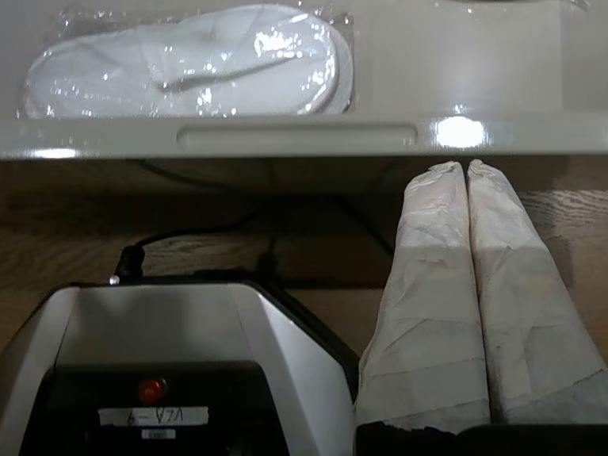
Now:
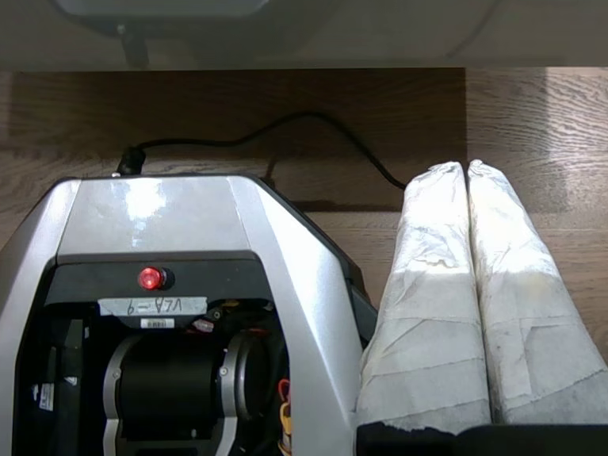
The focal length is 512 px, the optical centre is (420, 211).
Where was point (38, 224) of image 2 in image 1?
[36, 331]
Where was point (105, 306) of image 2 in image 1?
[104, 416]
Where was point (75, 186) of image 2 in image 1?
[73, 294]
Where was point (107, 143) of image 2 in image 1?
[106, 218]
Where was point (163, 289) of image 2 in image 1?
[164, 399]
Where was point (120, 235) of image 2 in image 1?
[119, 345]
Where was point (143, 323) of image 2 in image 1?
[144, 433]
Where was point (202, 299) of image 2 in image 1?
[204, 409]
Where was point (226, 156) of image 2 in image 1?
[226, 232]
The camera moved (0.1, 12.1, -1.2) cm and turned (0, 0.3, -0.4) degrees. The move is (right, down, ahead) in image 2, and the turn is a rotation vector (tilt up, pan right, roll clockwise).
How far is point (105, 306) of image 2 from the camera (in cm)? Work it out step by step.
Same point in image 1: (104, 416)
Lens distortion: small
Without the rotation = (104, 416) rotated by (0, -0.3, 0.4) degrees = (99, 414)
Shift in y = 414 - 306 = 108 px
Pixels from centre = 414 - 211 = 203 px
Depth = (focal length * move down - pixels from centre * move ahead) / shift = (512 * 12.1 - 203 * (-1.2)) / 108 = (6195.2 - (-243.6)) / 108 = 6438.8 / 108 = 59.6 cm
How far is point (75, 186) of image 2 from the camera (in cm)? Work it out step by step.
Same point in image 1: (73, 294)
Lens distortion: small
Without the rotation = (73, 294) rotated by (0, -0.3, 0.4) degrees = (68, 292)
Shift in y = 292 - 186 = 106 px
Pixels from centre = 292 - 211 = 81 px
Depth = (focal length * move down - pixels from centre * move ahead) / shift = (512 * 12.1 - 81 * (-1.2)) / 106 = (6195.2 - (-97.2)) / 106 = 6292.4 / 106 = 59.4 cm
